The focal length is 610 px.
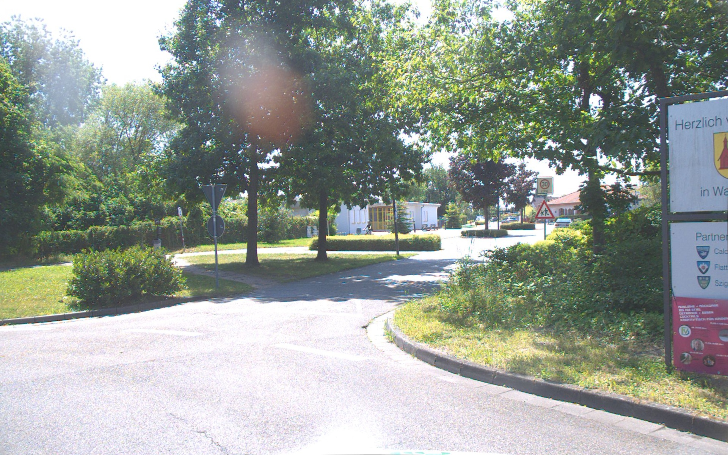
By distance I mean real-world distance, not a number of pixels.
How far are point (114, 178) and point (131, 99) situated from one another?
7154 mm

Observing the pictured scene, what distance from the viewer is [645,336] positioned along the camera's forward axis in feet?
24.8

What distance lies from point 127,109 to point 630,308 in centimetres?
4122

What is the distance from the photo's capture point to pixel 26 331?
10.0 meters

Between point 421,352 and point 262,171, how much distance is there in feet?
52.4

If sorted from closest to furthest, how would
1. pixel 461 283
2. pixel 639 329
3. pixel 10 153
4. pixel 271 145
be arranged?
pixel 639 329 < pixel 461 283 < pixel 271 145 < pixel 10 153

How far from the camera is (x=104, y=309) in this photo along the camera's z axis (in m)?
12.2

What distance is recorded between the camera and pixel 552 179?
79.1ft

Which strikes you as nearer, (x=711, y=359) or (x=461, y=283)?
(x=711, y=359)

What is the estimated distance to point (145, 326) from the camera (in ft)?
33.6

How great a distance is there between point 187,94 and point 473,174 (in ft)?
109

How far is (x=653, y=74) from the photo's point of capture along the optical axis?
38.4ft

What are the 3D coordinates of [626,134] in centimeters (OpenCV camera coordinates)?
(394, -132, 942)

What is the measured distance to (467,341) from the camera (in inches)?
308

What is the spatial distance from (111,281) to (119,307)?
53 cm

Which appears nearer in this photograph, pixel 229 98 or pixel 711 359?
pixel 711 359

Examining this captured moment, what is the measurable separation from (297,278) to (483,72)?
32.1 ft

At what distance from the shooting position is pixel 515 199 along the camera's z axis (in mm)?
76386

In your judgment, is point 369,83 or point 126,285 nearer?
point 126,285

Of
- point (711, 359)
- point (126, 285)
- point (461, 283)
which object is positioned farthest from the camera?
point (126, 285)

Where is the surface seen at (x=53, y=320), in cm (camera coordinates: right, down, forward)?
(-596, 174, 1152)

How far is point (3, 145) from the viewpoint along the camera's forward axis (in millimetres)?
23730

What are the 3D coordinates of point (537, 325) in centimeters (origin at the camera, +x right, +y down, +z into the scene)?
(234, 135, 855)
